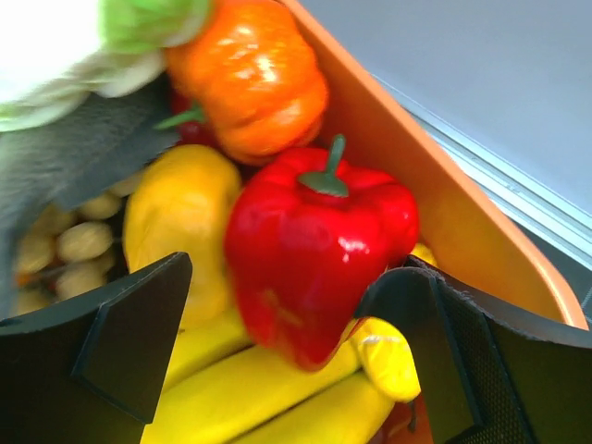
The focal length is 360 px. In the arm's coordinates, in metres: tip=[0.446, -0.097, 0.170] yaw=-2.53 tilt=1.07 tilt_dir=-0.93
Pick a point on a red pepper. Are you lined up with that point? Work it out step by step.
Red pepper: pixel (315, 230)
Spot straight below the gripper: (290, 265)
Gap right in the image ≈ 0.010 m
Gap up in the image ≈ 0.010 m
Image right, in the arm's axes = (cos(yaw), sin(yaw)) = (cos(-2.53), sin(-2.53)) = (-0.819, -0.574)
Image up, in the arm's axes = (-sin(yaw), cos(yaw)) = (0.574, -0.819)
Move = gap right · image right + gap up · image up = 0.010 · (-0.819, -0.574) + 0.010 · (0.574, -0.819) = (-0.002, -0.014) m
New position = tip + move = (0.446, -0.097) + (-0.002, -0.014) = (0.444, -0.111) m
Distance to move = √((-0.002)² + (-0.014)²) = 0.014 m
Lined up (within 0.02 m)? 0.014 < 0.02, so yes
